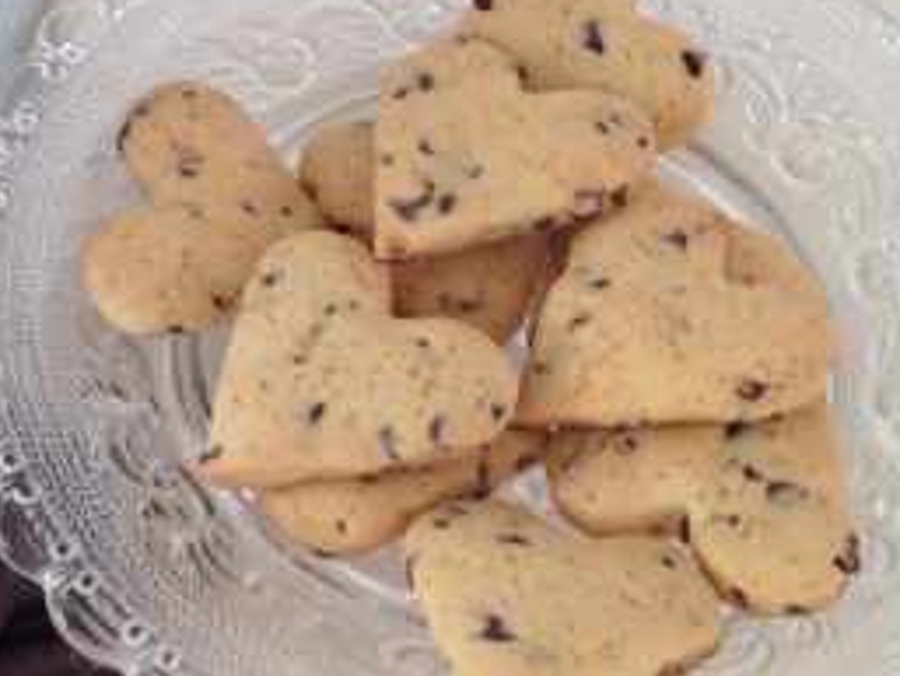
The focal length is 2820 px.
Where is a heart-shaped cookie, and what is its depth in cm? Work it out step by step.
Pixel: (723, 502)
Edge pixels: (544, 453), (859, 541)
Apparent size = √((859 − 544)² + (541 − 453)²) = 327 px
Actual size ≈ 5.8 cm
Depth = focal length × actual size / apparent size = 2820 × 5.8 / 327 = 50.0 cm
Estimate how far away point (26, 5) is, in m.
0.562
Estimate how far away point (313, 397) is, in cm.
49.8
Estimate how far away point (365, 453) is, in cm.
49.3
